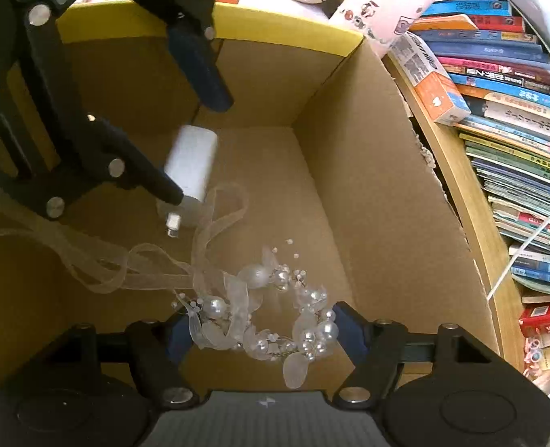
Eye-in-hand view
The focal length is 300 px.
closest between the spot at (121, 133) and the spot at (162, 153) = spot at (121, 133)
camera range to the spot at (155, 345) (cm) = 7.7
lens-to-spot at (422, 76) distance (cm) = 32.7
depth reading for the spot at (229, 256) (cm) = 20.2
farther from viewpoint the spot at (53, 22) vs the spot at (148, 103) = spot at (148, 103)
